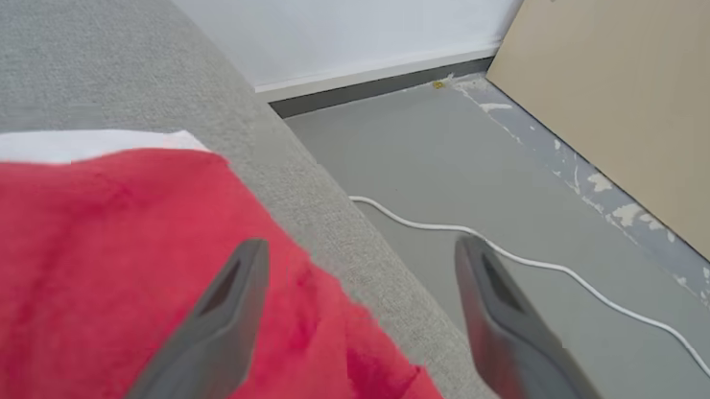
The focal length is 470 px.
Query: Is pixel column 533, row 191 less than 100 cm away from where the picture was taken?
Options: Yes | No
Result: Yes
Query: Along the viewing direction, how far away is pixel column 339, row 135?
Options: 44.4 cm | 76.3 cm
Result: 76.3 cm
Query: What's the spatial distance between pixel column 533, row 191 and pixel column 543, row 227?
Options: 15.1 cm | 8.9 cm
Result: 8.9 cm
